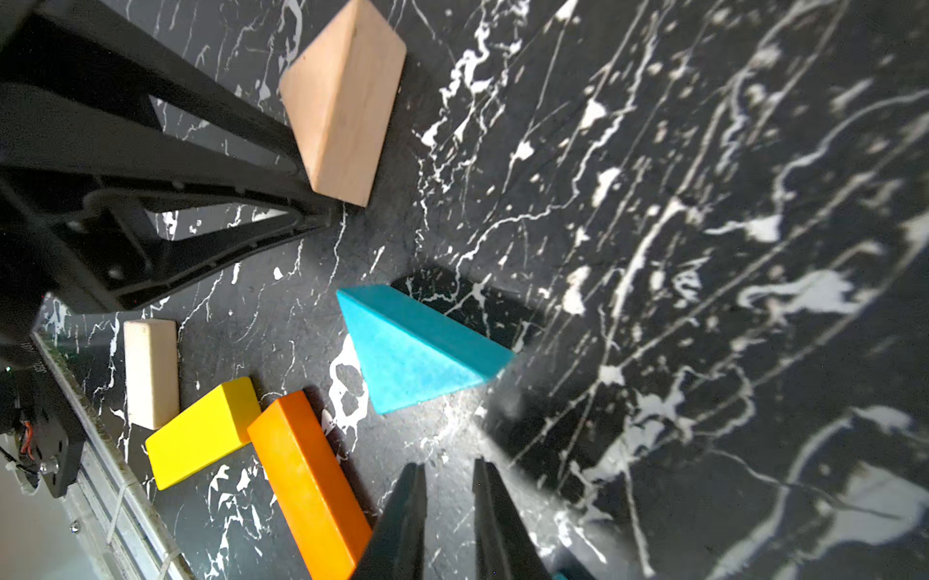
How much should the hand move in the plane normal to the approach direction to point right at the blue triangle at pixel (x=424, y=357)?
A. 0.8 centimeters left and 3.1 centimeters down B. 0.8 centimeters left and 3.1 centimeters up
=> B. 0.8 centimeters left and 3.1 centimeters up
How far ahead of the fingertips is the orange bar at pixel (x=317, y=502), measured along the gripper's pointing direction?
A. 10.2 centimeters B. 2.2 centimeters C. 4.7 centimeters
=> B. 2.2 centimeters
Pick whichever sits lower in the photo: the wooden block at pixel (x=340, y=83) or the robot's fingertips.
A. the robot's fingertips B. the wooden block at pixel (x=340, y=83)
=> A. the robot's fingertips
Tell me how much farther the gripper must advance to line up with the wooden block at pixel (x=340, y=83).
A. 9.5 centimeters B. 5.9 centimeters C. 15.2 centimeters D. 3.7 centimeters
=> B. 5.9 centimeters
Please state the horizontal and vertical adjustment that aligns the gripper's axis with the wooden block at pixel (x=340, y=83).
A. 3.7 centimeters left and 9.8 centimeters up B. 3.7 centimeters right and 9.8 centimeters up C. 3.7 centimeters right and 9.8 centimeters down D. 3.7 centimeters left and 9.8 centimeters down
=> A. 3.7 centimeters left and 9.8 centimeters up
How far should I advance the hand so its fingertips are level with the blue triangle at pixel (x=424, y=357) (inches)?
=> 0.5 inches
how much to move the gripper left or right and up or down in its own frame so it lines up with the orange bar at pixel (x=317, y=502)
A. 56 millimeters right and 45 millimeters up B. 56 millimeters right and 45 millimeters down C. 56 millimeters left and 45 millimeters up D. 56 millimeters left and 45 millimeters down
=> D. 56 millimeters left and 45 millimeters down
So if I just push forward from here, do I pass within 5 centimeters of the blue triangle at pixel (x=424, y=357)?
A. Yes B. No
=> A. Yes
